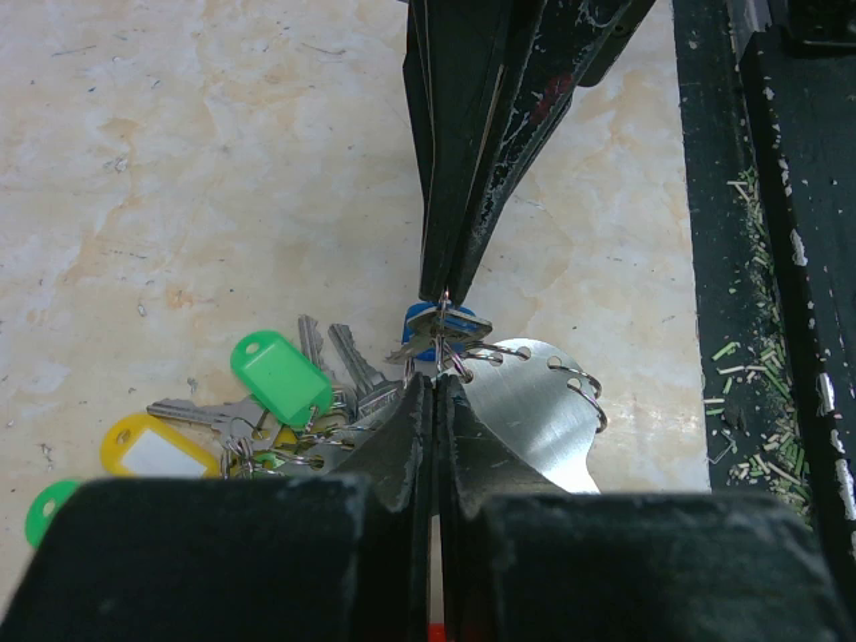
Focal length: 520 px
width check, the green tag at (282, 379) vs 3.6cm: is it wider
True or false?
False.
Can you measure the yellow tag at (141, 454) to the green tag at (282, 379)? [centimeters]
5.3cm.
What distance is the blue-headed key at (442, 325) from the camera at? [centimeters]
14.9cm.
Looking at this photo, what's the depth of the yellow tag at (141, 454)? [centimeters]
17.7cm.
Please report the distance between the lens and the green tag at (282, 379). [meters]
0.187m.
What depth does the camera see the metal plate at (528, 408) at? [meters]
0.150m.
